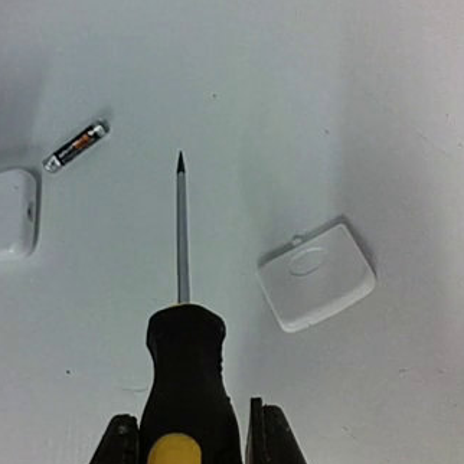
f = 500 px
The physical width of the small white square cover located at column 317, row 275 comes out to 5.0 centimetres.
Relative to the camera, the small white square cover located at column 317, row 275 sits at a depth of 22.1 centimetres.
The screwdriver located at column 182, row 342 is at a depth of 10.0 centimetres.
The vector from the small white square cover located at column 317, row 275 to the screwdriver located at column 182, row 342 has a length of 13.6 centimetres.
